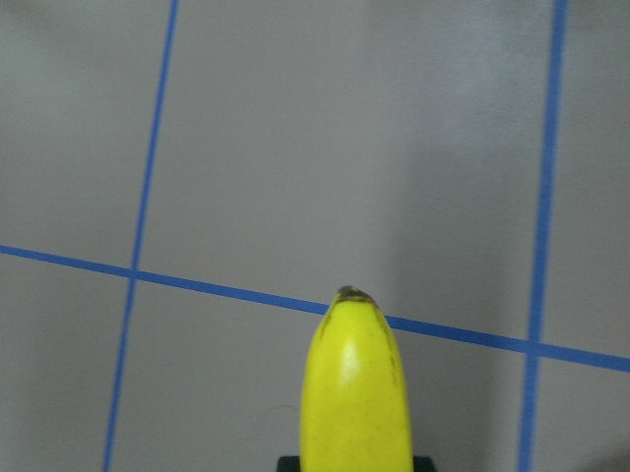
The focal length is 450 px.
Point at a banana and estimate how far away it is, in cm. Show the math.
Location: (355, 423)
Edge pixels: (304, 379), (404, 379)
Size in pixels = 404 - 304 = 100 px
Physical size: about 3.3 cm
Depth = focal length * physical size / size in pixels = 450 * 3.3 / 100 = 14.8 cm
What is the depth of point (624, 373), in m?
0.330
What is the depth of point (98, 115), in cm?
55.0
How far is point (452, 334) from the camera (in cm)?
37.6
